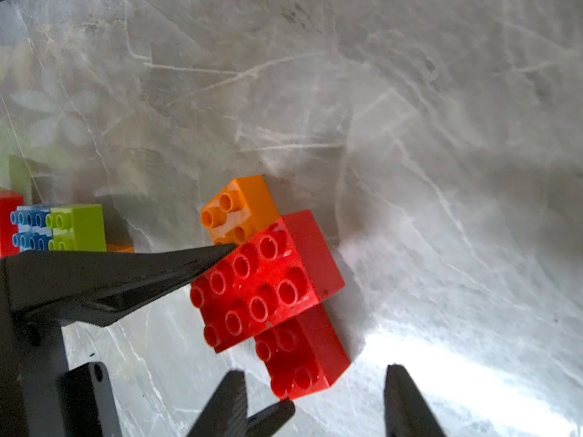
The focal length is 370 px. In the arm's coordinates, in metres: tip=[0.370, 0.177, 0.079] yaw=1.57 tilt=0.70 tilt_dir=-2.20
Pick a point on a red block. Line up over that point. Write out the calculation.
Red block: pixel (278, 276)
Going straight down, the gripper lands at: (400, 303)
Offset right in the image ≈ -0.034 m
Offset up in the image ≈ 0.015 m
Image right, in the arm's axes = (cos(yaw), sin(yaw)) = (cos(1.57), sin(1.57)) = (0.001, 1.000)
Image up, in the arm's axes = (-sin(yaw), cos(yaw)) = (-1.000, 0.001)
Move = offset right × image right + offset up × image up = -0.034 × (0.001, 1.000) + 0.015 × (-1.000, 0.001) = (-0.015, -0.034) m
Goal = tip + move = (0.370, 0.177) + (-0.015, -0.034) = (0.355, 0.143) m
Distance to move = √((-0.015)² + (-0.034)²) = 0.037 m
Lined up to begin with (within 0.02 m)? 0.037 ≥ 0.02, so no
